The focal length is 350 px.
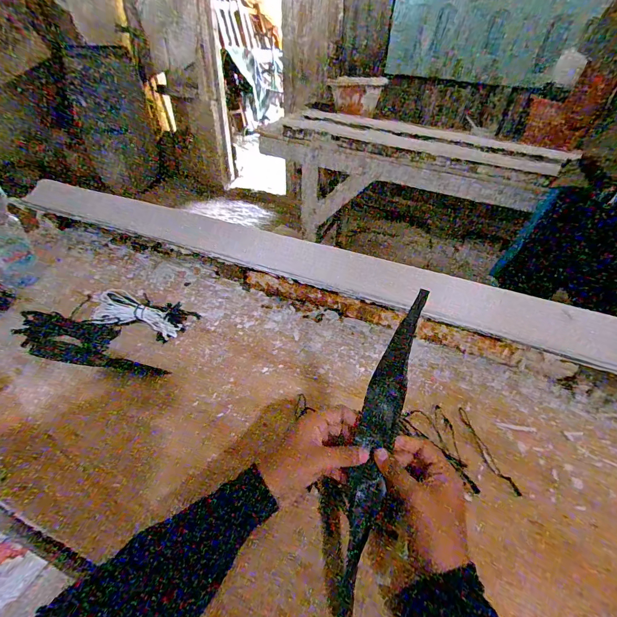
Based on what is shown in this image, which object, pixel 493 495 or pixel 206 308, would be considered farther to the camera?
pixel 206 308

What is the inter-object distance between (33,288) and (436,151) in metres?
1.343

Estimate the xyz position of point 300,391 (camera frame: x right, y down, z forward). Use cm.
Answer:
(-1.2, 12.0, 50.7)

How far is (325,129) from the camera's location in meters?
1.381

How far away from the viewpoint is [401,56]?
79.74 inches

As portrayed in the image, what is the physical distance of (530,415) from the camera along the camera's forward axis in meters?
0.489

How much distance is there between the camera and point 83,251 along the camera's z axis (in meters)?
0.717

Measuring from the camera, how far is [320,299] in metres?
0.629

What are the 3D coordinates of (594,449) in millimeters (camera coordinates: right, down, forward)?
(375, 185, 460)

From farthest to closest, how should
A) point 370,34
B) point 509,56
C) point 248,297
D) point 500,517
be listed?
point 370,34
point 509,56
point 248,297
point 500,517

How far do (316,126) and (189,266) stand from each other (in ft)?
3.205

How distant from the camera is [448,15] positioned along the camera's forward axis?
1857mm

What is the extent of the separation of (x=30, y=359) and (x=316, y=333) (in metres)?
0.429

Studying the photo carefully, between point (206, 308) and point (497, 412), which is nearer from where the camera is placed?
point (497, 412)

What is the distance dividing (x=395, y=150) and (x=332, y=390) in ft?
3.794

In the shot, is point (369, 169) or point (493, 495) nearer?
point (493, 495)

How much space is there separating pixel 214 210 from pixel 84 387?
2.376m

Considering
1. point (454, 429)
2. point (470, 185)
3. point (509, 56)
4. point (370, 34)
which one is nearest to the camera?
point (454, 429)

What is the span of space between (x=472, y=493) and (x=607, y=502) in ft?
0.540

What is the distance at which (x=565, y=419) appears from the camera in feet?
1.606

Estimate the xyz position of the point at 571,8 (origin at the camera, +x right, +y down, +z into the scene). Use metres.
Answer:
(1.186, -1.355, 1.584)

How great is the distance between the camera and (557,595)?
1.124 ft

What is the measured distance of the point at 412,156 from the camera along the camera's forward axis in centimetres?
134.4
